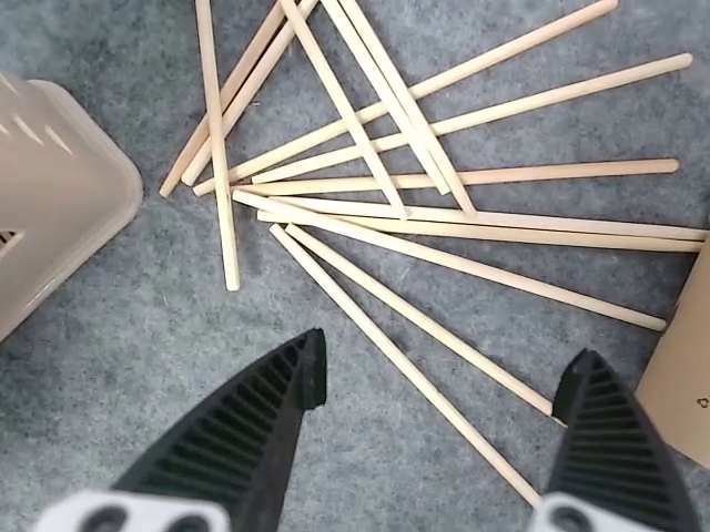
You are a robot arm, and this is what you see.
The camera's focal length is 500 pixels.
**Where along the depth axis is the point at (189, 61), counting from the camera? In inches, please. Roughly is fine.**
The depth is 8 in.

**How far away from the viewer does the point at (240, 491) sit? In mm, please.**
I'd estimate 84 mm.

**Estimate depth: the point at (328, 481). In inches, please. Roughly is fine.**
9 in or so.

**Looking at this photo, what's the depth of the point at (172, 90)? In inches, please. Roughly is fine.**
Maybe 8 in.

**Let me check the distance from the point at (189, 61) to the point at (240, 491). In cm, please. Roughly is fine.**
The distance is about 18 cm.

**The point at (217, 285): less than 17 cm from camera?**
no

